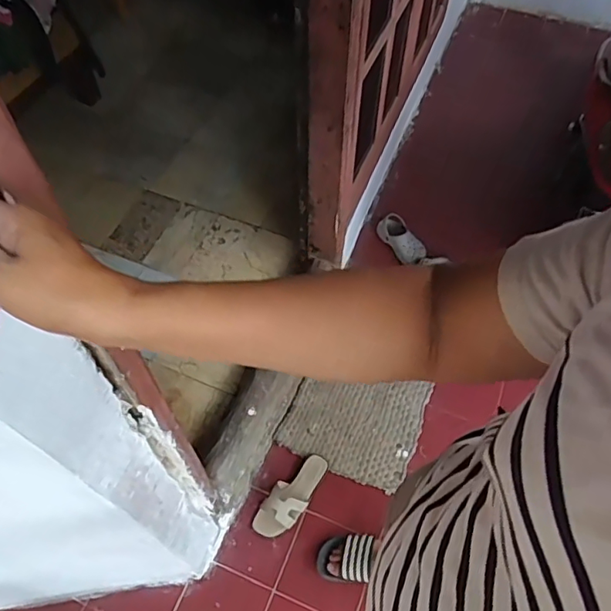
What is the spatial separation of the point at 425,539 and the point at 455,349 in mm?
141

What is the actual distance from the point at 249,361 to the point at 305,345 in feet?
0.144

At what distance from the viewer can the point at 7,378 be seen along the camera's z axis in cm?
44.7

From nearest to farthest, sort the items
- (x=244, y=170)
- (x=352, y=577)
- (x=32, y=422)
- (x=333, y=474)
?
1. (x=32, y=422)
2. (x=352, y=577)
3. (x=333, y=474)
4. (x=244, y=170)

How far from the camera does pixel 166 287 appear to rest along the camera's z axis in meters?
0.353

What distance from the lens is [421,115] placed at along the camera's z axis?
2.274m

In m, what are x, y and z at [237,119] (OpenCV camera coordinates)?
(-0.258, -0.713, 2.030)

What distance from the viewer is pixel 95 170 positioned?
2.280 metres

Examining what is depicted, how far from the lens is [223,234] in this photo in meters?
1.909

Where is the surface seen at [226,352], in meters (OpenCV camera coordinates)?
(-0.056, 0.033, 0.375)

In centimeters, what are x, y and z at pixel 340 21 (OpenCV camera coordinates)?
(7.2, -58.3, 108.8)

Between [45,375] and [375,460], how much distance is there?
1113 mm

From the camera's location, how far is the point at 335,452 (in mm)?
1460

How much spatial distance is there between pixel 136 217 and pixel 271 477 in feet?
3.594

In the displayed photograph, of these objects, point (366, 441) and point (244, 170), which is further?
point (244, 170)

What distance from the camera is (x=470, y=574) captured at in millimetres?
327

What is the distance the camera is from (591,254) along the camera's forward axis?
0.288 m

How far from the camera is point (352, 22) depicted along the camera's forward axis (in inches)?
43.34

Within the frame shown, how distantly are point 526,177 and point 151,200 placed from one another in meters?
1.354

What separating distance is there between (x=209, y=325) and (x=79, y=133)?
2187 mm

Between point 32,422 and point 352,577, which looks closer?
point 32,422

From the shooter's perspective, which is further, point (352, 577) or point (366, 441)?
point (366, 441)

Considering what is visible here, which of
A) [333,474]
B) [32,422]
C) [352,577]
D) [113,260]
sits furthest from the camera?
[113,260]
